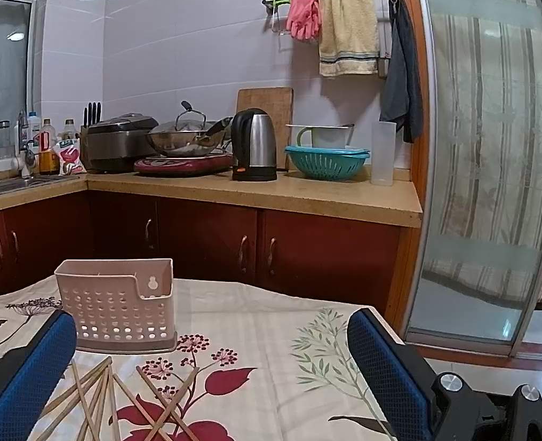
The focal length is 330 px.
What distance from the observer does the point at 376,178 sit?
107.4 cm

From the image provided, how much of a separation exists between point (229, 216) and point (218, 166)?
15.23 inches

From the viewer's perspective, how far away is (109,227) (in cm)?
112.5

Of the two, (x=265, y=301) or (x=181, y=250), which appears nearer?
(x=265, y=301)

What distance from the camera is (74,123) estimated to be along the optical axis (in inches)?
53.24

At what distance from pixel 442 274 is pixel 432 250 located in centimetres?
13.9

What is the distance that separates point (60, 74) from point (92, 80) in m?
0.23

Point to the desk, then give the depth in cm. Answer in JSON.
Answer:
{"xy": [319, 438], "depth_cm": 34.1}

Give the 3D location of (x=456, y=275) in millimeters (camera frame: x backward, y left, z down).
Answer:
(-1448, -946, 265)

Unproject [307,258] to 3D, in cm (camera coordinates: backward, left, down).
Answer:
(-85.1, -9.6, 9.7)

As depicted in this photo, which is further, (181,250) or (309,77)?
(309,77)

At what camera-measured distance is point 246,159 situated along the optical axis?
101.5 centimetres

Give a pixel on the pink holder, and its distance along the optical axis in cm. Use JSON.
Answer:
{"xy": [119, 312], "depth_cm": 44.9}

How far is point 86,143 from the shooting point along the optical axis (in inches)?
48.50

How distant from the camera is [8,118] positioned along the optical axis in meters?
1.28

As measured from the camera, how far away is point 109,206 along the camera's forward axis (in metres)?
1.10

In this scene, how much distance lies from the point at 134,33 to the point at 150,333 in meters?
1.73

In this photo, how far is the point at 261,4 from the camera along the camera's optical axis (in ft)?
4.13

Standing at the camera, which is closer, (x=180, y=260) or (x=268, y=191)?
(x=268, y=191)
